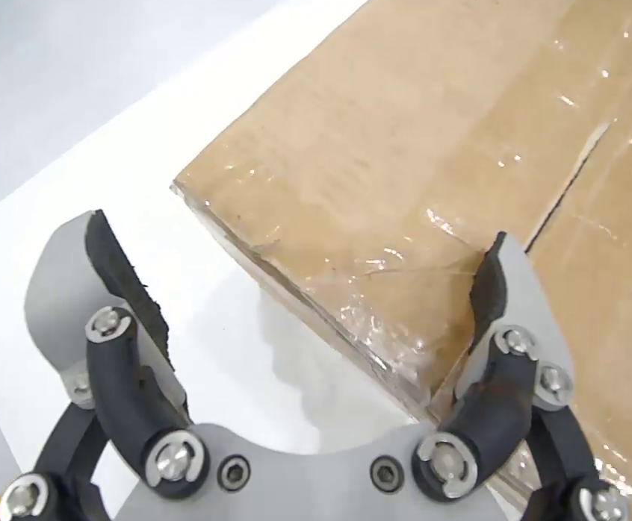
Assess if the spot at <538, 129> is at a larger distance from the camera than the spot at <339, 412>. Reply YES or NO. NO
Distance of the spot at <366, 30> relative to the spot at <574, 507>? 17.1 centimeters
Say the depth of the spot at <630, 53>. 14.3 centimeters
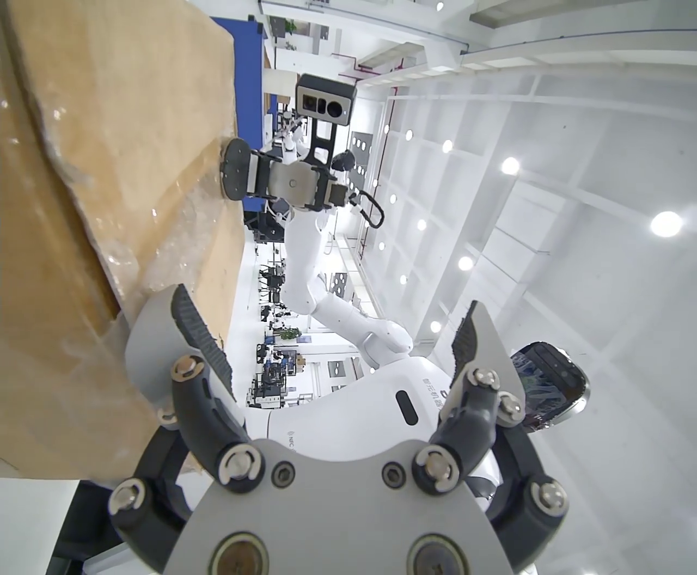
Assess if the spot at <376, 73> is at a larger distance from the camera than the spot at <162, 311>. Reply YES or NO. YES
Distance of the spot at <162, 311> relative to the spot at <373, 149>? 887.2 centimeters
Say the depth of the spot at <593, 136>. 314.7 centimeters
